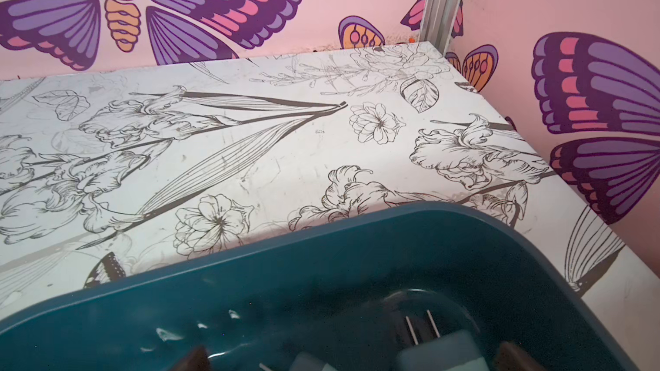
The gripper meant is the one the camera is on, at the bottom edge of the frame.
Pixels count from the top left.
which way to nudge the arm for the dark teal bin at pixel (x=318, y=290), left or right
Left
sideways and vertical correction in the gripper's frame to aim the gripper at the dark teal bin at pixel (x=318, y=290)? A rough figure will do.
Left: 0.02 m, then down: 0.03 m
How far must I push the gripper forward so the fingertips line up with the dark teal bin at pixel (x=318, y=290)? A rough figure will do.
0.06 m
